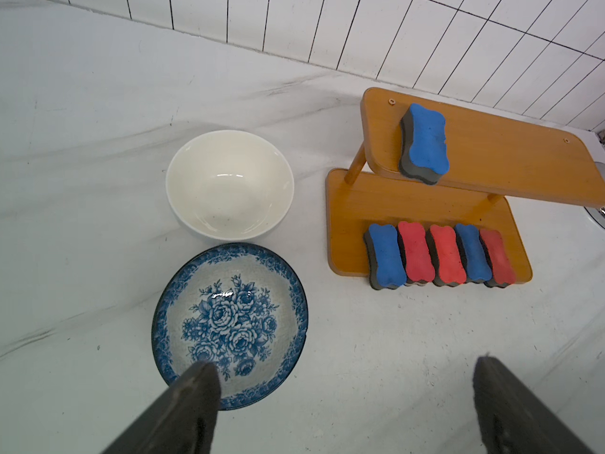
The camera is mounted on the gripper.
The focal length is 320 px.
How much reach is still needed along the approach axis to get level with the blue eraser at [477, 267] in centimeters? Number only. 24.4
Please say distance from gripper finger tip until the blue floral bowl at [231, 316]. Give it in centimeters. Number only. 23.2
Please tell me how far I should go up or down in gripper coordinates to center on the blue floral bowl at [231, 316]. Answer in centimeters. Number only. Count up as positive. -14.4
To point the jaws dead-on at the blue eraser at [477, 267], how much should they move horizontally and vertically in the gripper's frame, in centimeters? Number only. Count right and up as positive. [+17.1, -16.4]
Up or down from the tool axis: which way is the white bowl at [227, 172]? down
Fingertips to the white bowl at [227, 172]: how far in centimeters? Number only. 29.6
